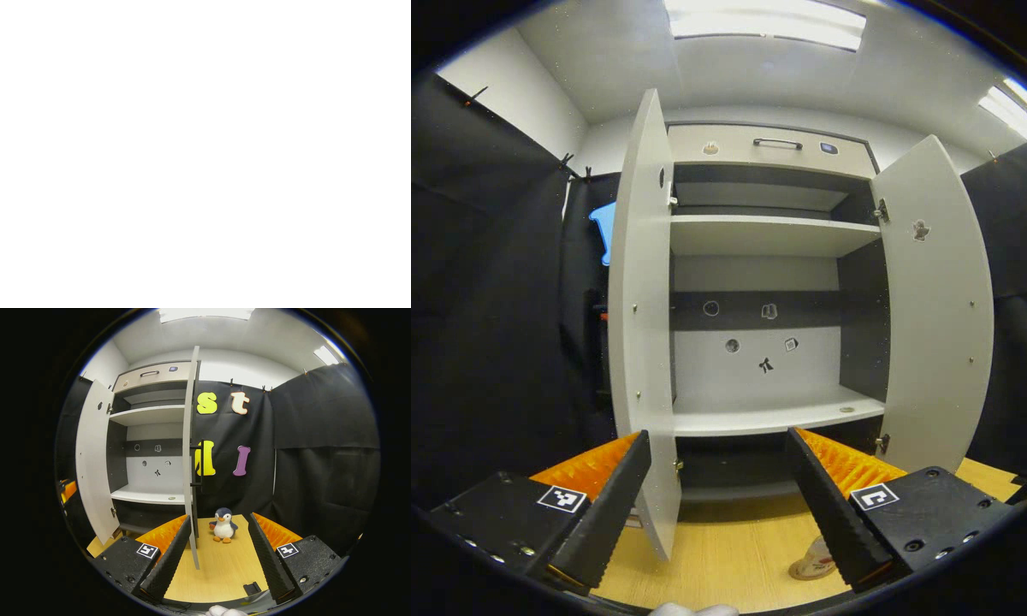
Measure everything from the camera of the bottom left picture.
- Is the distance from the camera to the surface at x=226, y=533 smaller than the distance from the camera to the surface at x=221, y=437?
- yes
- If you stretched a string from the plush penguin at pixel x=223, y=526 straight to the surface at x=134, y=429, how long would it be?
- 91.2 centimetres
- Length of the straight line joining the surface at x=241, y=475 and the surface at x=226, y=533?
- 70.5 centimetres
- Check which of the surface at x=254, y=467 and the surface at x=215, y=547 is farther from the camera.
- the surface at x=254, y=467
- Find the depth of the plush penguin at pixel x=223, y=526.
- 61.9 centimetres
